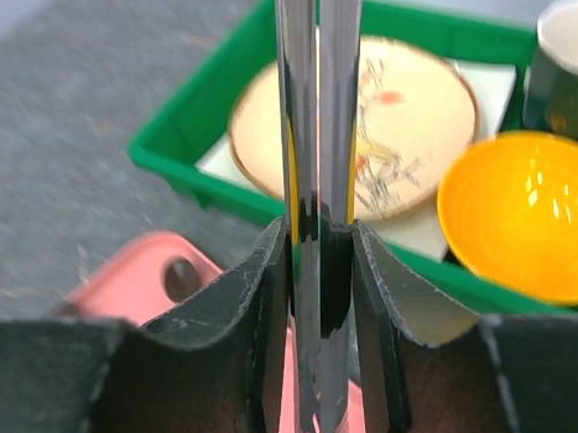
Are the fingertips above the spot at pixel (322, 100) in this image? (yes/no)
no
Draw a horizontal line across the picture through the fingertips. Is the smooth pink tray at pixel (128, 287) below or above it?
below
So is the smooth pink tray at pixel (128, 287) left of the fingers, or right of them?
left
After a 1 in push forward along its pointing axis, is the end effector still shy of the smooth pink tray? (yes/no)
yes
